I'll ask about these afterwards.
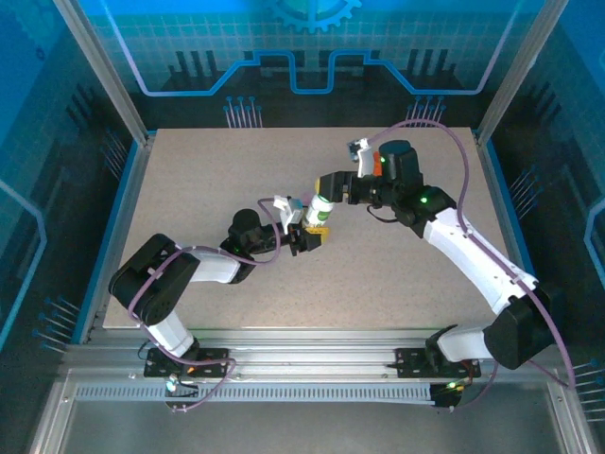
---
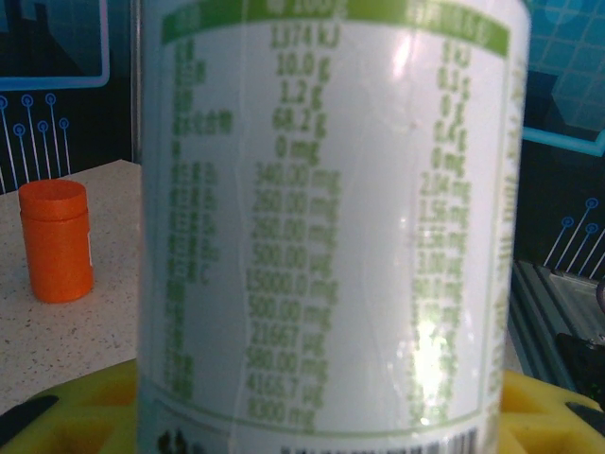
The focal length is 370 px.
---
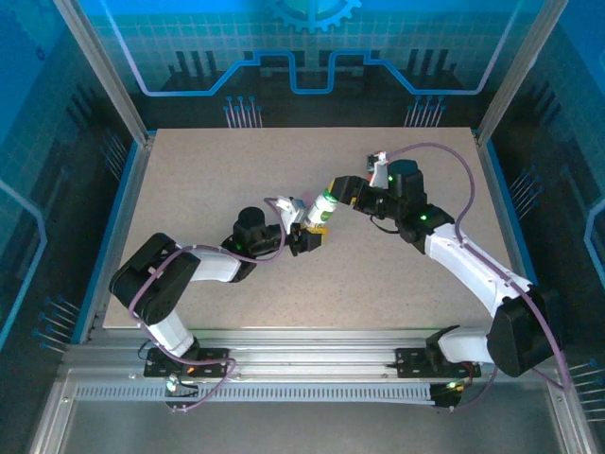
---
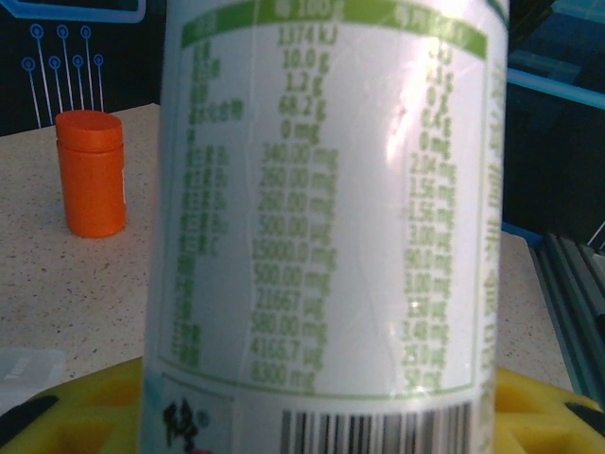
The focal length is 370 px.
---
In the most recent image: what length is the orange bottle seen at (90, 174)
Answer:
117 mm.
